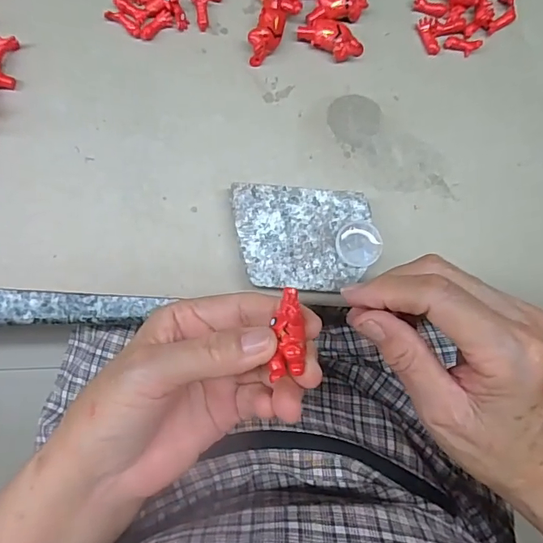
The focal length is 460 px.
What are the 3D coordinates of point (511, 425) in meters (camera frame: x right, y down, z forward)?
(0.101, 0.065, 0.192)

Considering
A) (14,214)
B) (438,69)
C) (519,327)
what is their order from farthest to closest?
(438,69) > (14,214) > (519,327)

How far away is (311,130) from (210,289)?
0.120m

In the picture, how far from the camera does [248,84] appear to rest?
29.2 cm

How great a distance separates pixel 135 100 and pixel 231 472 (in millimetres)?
250

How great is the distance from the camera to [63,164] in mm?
273

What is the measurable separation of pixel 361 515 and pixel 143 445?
0.372ft

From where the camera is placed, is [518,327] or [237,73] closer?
[518,327]

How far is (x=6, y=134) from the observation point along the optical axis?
279mm

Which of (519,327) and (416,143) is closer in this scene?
(519,327)

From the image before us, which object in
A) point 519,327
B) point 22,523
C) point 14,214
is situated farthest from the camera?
point 14,214

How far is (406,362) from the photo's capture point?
0.202 metres

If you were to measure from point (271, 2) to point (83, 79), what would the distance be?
125 millimetres

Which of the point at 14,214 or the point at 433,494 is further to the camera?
the point at 433,494

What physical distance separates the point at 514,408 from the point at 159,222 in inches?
8.30

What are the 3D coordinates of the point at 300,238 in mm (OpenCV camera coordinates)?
(17, -19, 270)

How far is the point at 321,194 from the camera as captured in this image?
272 millimetres

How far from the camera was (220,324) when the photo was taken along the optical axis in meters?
0.228

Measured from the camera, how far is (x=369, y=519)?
0.747 ft

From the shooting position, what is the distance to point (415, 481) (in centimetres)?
31.4

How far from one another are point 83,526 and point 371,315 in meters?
0.166

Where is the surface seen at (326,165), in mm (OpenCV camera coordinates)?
(35, -67, 292)

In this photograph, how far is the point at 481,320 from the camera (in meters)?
0.183
